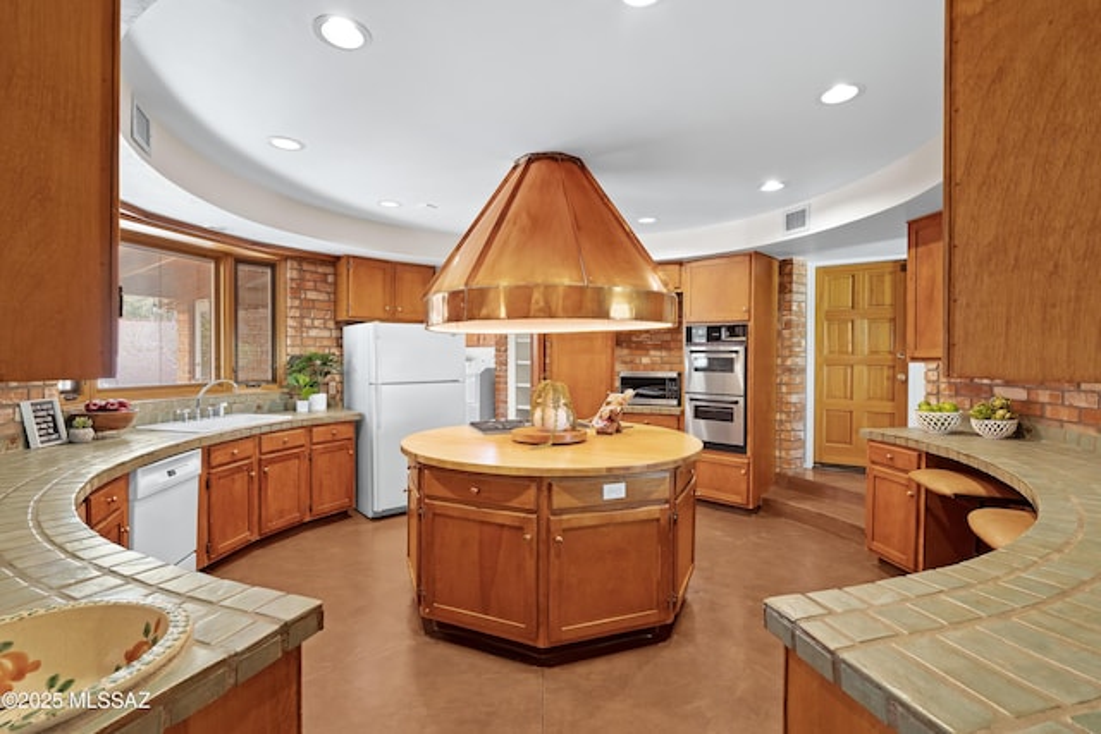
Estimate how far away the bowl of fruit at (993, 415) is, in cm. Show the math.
Endpoints: (969, 417), (1018, 417)
True size: about 26.6 cm
Size in the image = 1018 - 969 = 49 px
Focal length: about 530 px
Depth = focal length * true size / size in the image = 530 * 26.6 / 49 = 287.7 cm
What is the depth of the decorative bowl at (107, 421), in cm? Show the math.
Endpoints: (84, 416), (136, 414)
True size: about 29.0 cm
Size in the image = sqrt((136 - 84)^2 + (416 - 414)^2) = 52 px
Depth = focal length * true size / size in the image = 530 * 29.0 / 52 = 295.6 cm
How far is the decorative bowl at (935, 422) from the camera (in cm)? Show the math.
Endpoints: (915, 418), (961, 419)
True size: about 27.8 cm
Size in the image = sqrt((961 - 915)^2 + (419 - 418)^2) = 46 px
Depth = focal length * true size / size in the image = 530 * 27.8 / 46 = 320.3 cm
